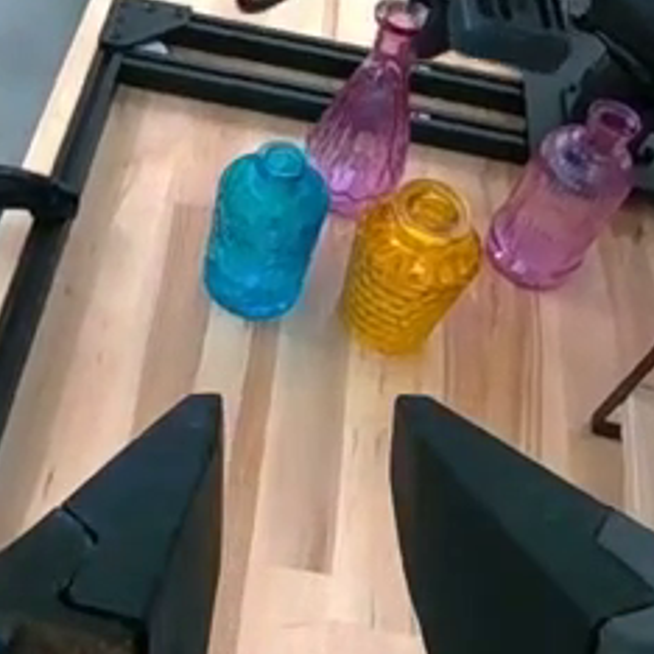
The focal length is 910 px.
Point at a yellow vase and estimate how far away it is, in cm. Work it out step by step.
Pixel: (415, 255)
Opposite edges: (358, 228), (450, 300)
Span in the image = √((450 − 358)² + (300 − 228)²) = 117 px
Physical span ≈ 6.5 cm
Depth = focal length × physical span / span in the image = 910 × 6.5 / 117 = 50.6 cm
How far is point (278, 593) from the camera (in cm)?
45.8
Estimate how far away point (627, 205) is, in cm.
66.5
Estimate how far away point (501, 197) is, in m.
0.654
